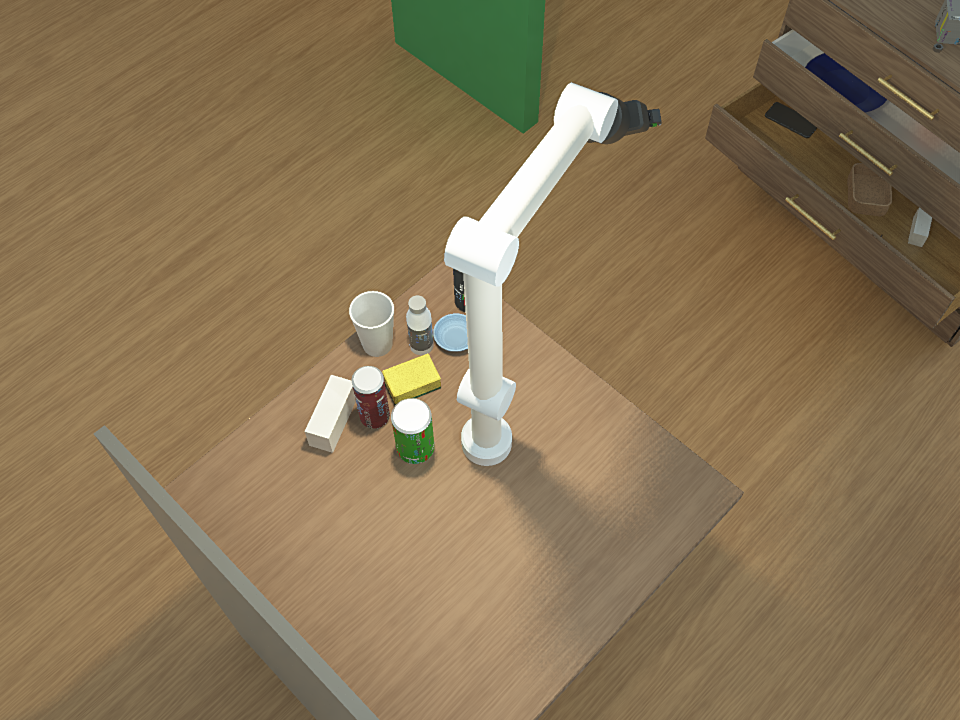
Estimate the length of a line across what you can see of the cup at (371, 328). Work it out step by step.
Physical size ≈ 11.7 cm
Edges: (371, 291), (371, 355)
Size in the image = 355 - 291 = 64 px
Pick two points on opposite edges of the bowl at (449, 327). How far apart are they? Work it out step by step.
Physical size ≈ 7.0 cm
Edges: (449, 314), (451, 351)
Size in the image = √((451 - 449)² + (351 - 314)²) = 37 px
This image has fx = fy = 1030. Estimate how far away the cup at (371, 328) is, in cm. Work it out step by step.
Distance = focal length × physical size / size in the image = 1030 × 11.7 / 64 = 188.3 cm
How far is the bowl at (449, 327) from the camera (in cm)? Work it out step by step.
Distance = focal length × physical size / size in the image = 1030 × 7.0 / 37 = 194.9 cm
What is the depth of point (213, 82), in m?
3.380
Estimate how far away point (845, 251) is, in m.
2.626
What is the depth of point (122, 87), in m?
3.371
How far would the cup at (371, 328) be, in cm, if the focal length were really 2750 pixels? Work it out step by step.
Distance = focal length × physical size / size in the image = 2750 × 11.7 / 64 = 502.7 cm
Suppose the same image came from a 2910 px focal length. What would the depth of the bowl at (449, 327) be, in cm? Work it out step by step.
Distance = focal length × physical size / size in the image = 2910 × 7.0 / 37 = 550.5 cm
